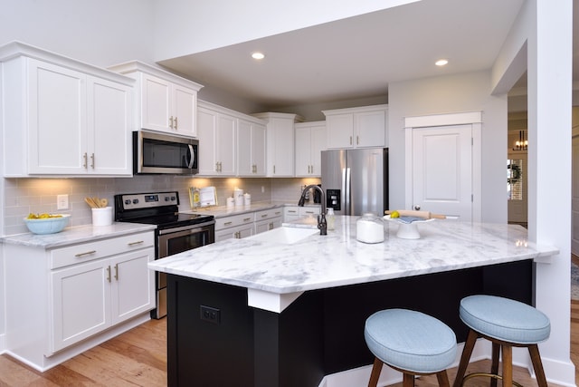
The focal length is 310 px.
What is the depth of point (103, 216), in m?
2.711
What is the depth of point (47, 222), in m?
2.271
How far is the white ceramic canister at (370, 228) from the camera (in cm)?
185.2
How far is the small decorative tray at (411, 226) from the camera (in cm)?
197.4
